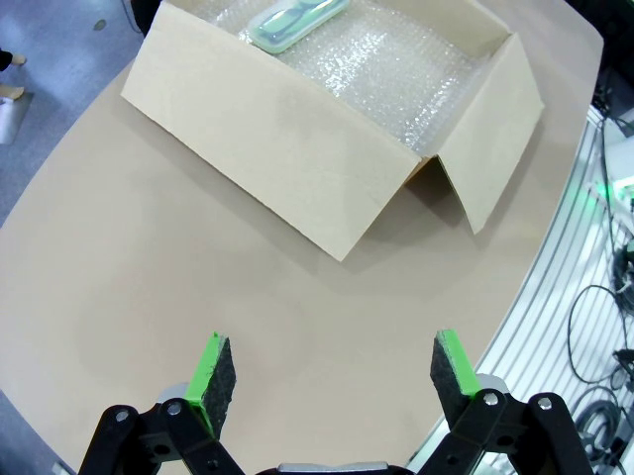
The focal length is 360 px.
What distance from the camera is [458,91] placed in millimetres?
416

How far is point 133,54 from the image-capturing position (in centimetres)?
143.4

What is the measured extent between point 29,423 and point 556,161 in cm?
82.6

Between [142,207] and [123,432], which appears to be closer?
[123,432]

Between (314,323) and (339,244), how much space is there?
9.0cm

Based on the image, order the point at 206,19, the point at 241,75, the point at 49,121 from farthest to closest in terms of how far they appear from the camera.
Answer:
the point at 49,121 > the point at 206,19 > the point at 241,75

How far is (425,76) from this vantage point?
43.1 centimetres

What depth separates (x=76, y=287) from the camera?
356mm

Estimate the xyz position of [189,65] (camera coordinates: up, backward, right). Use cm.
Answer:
(19.1, -34.0, -13.7)

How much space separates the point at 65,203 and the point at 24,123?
1638mm

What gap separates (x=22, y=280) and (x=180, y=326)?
0.234 m

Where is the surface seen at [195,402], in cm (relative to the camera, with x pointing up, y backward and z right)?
(-4.8, -9.6, -3.6)

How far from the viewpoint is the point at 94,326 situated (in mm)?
352

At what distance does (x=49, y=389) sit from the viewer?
0.330 m

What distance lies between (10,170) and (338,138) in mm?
1838

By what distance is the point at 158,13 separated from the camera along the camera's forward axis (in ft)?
1.094

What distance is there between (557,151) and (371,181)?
0.343 meters

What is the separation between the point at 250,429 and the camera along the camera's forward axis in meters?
0.352

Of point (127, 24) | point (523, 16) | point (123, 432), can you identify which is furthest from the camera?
point (127, 24)

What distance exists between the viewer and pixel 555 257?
22.37 inches

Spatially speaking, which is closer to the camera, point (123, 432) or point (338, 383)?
point (123, 432)

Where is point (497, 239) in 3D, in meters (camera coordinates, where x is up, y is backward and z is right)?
(0.004, -0.413, 0.228)
